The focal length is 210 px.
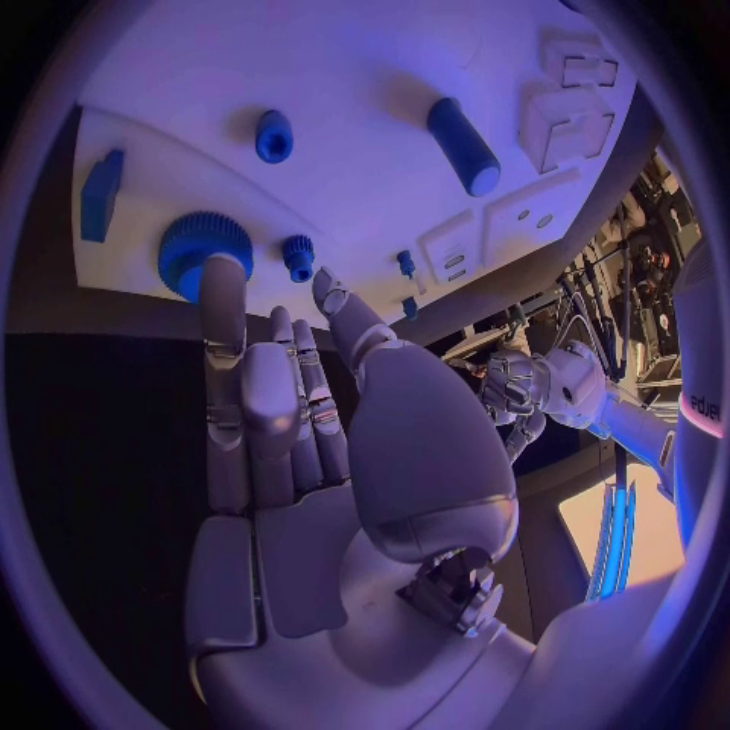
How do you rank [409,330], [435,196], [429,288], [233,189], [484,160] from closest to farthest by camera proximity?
[484,160] → [233,189] → [435,196] → [429,288] → [409,330]

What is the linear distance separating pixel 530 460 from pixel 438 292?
3269 millimetres

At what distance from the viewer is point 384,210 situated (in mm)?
119

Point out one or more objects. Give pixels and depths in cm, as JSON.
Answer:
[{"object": "blue gear", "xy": [201, 248], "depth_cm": 8.3}]

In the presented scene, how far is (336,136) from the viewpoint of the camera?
0.216ft

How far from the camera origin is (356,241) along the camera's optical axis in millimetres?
144

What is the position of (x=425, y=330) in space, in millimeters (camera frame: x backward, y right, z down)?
(-499, 166, -70)

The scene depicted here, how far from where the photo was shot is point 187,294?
0.096m

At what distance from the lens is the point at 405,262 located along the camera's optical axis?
17.6 cm

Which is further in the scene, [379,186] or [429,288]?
[429,288]

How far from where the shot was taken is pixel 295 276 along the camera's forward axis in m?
0.129

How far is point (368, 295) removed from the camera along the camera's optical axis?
0.236 meters

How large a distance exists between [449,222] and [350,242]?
8.8 cm

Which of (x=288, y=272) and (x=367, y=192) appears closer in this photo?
(x=367, y=192)

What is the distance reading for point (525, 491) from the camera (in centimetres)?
195.2

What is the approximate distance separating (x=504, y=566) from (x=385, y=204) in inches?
91.80

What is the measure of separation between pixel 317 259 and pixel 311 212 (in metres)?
0.053

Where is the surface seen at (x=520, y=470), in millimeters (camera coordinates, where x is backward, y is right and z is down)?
(-2322, 2391, 1252)
